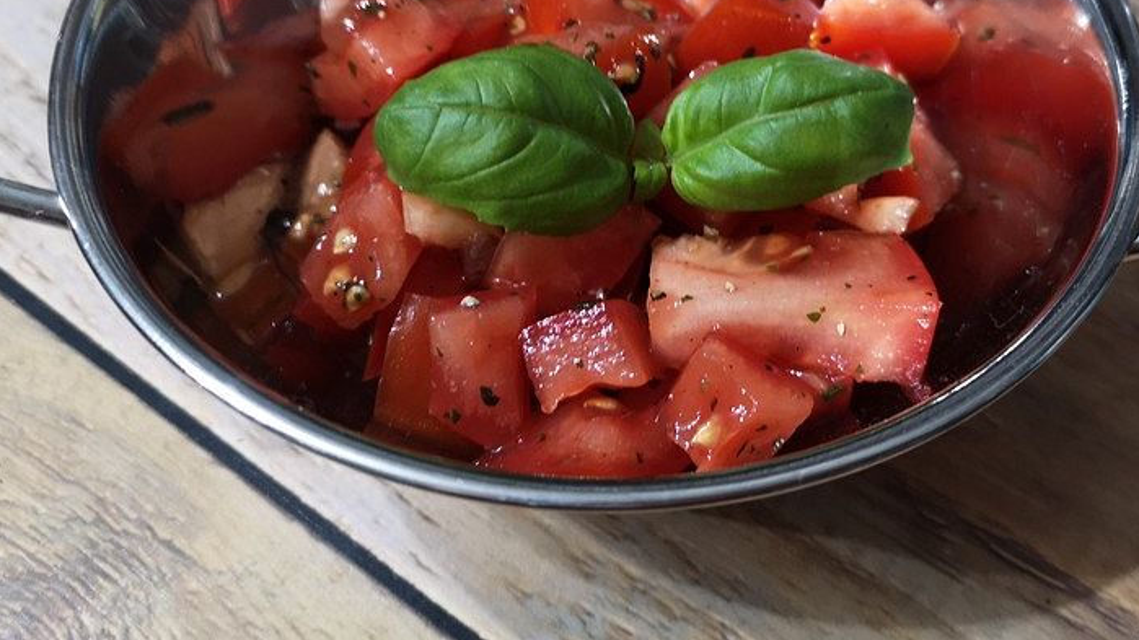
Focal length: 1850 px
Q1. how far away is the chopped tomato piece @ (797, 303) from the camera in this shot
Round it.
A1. 24 centimeters

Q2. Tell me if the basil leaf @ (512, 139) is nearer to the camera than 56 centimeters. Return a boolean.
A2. True

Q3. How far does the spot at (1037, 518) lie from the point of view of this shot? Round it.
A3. 24 centimeters

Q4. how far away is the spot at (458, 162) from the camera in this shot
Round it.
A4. 23 centimeters

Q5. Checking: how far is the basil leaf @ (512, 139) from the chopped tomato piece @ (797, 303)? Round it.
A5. 4 centimeters

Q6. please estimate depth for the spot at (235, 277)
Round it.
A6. 26 centimeters

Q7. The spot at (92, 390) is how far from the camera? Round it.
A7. 26 centimeters

